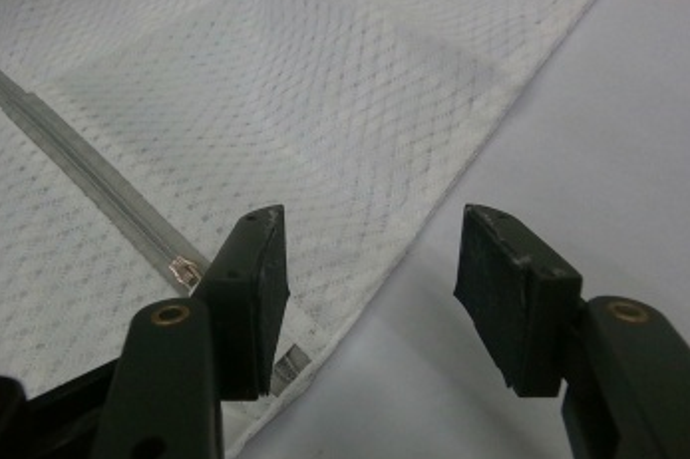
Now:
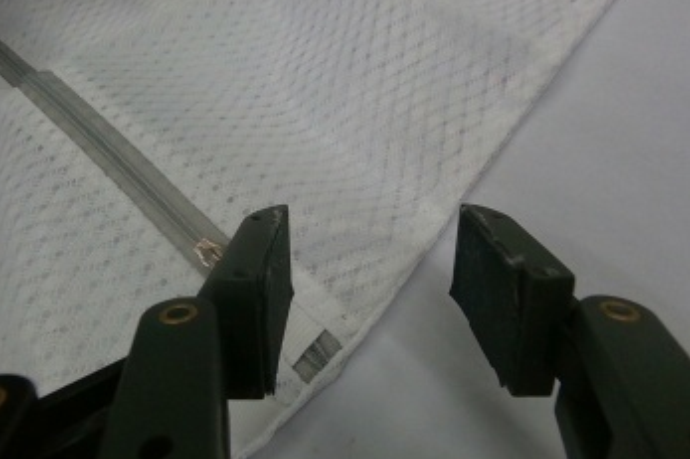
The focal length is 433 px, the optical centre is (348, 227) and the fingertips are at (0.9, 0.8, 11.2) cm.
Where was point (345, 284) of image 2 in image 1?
[314, 300]
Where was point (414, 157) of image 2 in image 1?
[384, 176]
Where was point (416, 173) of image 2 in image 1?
[385, 191]
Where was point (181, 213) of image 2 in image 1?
[157, 231]
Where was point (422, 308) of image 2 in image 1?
[390, 322]
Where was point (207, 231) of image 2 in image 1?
[182, 249]
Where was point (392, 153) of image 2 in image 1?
[363, 172]
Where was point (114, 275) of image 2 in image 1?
[91, 292]
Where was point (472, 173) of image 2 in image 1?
[438, 191]
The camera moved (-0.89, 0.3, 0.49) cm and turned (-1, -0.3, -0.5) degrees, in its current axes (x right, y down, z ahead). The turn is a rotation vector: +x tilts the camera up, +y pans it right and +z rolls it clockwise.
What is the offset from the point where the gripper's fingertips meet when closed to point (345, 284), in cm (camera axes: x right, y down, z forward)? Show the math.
Same point in image 1: (314, 300)
Lens distortion: small
Without the rotation = (314, 300) rotated by (1, 0.3, 0.5) degrees = (316, 292)
Parallax in x = 316 - 345 = -29 px
Pixels from centre = 316 - 348 = -32 px
Depth = (focal length · move right - pixels from centre · move ahead) / parallax = (433 · (-0.89) - (-32) · 0.49) / (-29) = (-385.37 - (-15.68)) / (-29) = -369.69 / (-29) = 12.7 cm
Right of the camera = (x - centre x) · depth / focal length = (345 - 348) · 12.7 / 433 = -0.1 cm
Down from the camera = (y - centre y) · depth / focal length = (284 - 227) · 12.7 / 433 = 1.7 cm
Offset = (right, down, depth) - fingertips = (-0.1, 1.7, 12.7) - (0.9, 0.8, 11.2) = (-1.0, 0.9, 1.5) cm
Would the fingertips close on that exact spot? maybe
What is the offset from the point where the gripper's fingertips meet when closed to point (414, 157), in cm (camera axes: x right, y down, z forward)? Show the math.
Same point in image 1: (384, 176)
Lens distortion: small
Without the rotation = (384, 176) rotated by (1, 0.3, 0.5) degrees = (387, 169)
Parallax in x = 387 - 414 = -27 px
Pixels from centre = 387 - 348 = 39 px
Depth = (focal length · move right - pixels from centre · move ahead) / parallax = (433 · (-0.89) - 39 · 0.49) / (-27) = (-385.37 - 19.11) / (-27) = -404.48 / (-27) = 15.0 cm
Right of the camera = (x - centre x) · depth / focal length = (414 - 348) · 15.0 / 433 = 2.3 cm
Down from the camera = (y - centre y) · depth / focal length = (157 - 227) · 15.0 / 433 = -2.4 cm
Offset = (right, down, depth) - fingertips = (2.3, -2.4, 15.0) - (0.9, 0.8, 11.2) = (1.4, -3.2, 3.8) cm
Would the fingertips close on that exact spot? no
